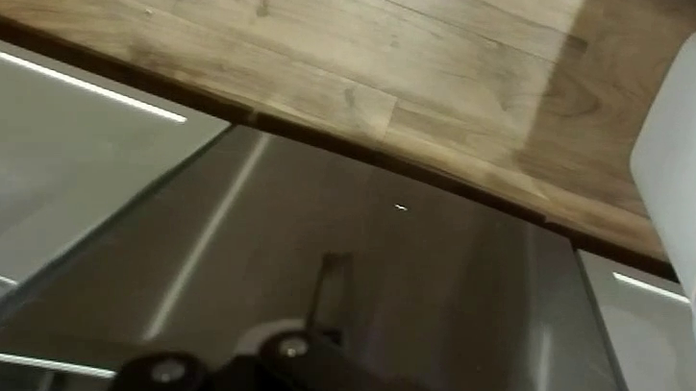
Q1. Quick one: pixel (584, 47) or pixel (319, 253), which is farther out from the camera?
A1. Pixel (584, 47).

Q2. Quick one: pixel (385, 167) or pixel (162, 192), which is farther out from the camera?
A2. Pixel (385, 167).

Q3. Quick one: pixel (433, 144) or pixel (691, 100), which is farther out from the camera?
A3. Pixel (433, 144).

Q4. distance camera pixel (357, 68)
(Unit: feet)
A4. 4.2 ft.

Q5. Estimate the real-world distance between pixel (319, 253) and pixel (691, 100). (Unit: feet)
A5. 2.0 ft.

